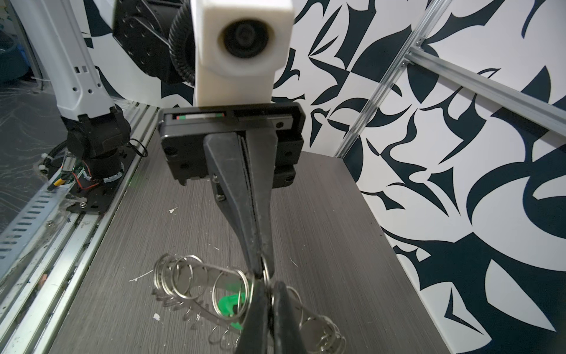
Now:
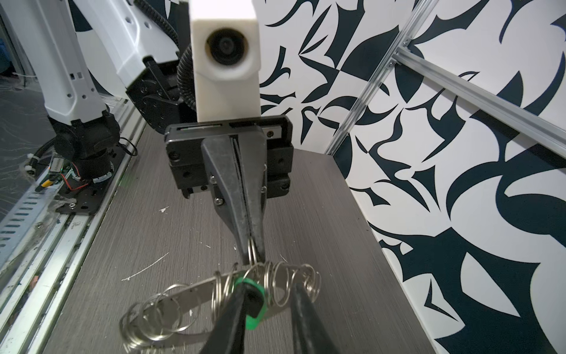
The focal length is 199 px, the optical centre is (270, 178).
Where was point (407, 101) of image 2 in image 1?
[421, 101]
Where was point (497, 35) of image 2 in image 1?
[520, 29]
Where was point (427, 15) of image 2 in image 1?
[441, 13]
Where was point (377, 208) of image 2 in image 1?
[390, 212]
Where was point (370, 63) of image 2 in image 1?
[381, 64]
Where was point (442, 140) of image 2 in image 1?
[461, 140]
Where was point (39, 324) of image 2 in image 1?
[46, 324]
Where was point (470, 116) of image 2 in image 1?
[492, 115]
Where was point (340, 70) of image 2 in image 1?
[350, 71]
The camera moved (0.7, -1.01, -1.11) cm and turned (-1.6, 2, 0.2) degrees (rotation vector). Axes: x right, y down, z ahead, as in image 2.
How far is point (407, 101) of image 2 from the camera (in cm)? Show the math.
Same point in image 1: (421, 101)
Lens distortion: small
With the camera's turn undone = (421, 101) rotated by (1.6, -2, -0.2) degrees = (412, 96)
Parallax in x = 412 - 407 = 5 px, too small to triangulate
Estimated depth: about 61.6 cm
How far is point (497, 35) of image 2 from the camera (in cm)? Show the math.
Same point in image 1: (520, 29)
Lens distortion: small, but non-square pixels can throw off triangulation
Estimated depth: about 43.9 cm
